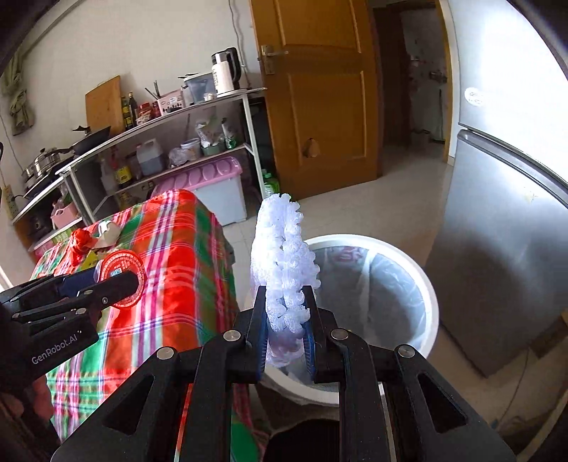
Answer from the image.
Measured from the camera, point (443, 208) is 115.6 cm away.
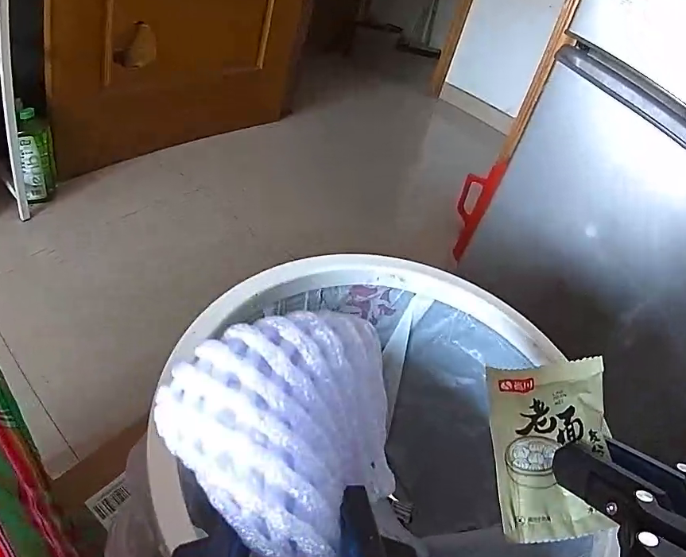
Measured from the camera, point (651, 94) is 44.2 cm away.
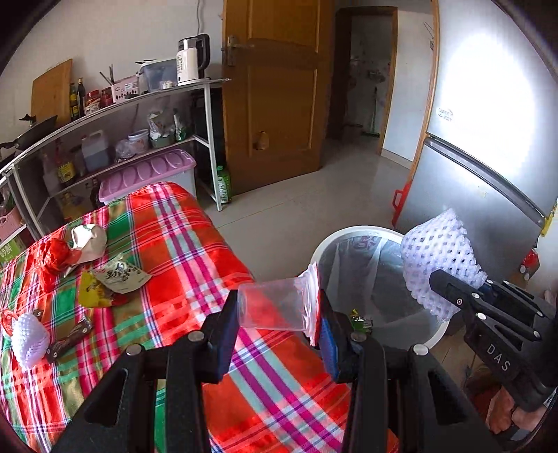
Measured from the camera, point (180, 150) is 111.9 cm away.
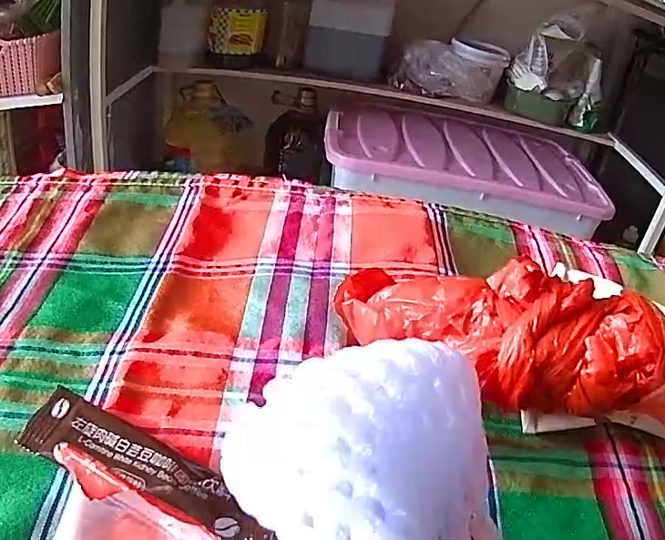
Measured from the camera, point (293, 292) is 24.0 cm away.
